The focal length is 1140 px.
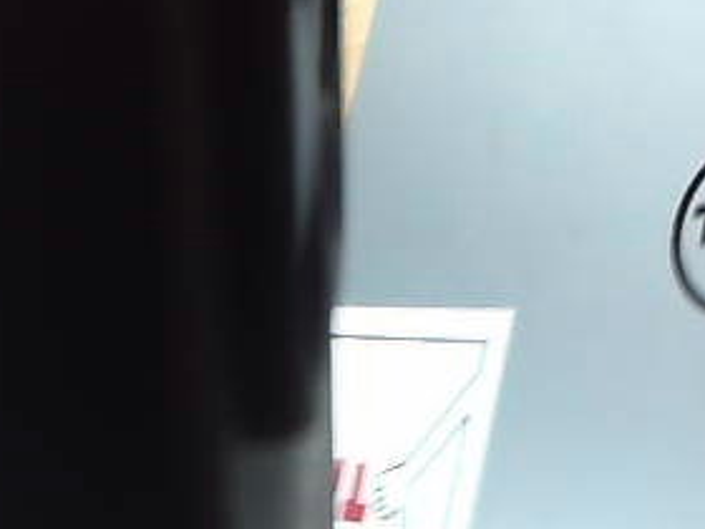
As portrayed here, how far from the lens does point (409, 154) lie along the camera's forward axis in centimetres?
32.7

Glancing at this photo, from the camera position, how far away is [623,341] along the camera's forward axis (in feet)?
0.780

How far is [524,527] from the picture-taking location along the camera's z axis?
0.245 m

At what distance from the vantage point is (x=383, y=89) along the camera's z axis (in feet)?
1.147

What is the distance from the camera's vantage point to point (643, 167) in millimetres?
249

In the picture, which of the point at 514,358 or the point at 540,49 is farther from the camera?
the point at 540,49

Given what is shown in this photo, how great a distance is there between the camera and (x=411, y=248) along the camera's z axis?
0.313m

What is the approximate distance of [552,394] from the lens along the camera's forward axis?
0.250 m

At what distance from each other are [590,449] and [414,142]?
12.2 centimetres

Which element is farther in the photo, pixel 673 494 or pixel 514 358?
pixel 514 358

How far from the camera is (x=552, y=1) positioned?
0.964ft

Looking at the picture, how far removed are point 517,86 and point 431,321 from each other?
6.3 cm

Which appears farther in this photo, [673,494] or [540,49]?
[540,49]

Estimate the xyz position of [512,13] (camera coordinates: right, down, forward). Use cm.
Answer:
(4.2, -6.6, 30.6)

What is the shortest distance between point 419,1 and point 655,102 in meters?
0.114

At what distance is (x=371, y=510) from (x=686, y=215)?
0.369 feet

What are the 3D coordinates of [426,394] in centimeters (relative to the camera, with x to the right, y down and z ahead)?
(1.9, 3.3, 28.7)

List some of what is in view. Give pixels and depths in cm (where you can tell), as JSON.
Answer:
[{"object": "phone", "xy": [89, 353]}, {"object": "red-lettered sticker", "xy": [406, 479], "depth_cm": 28.4}]
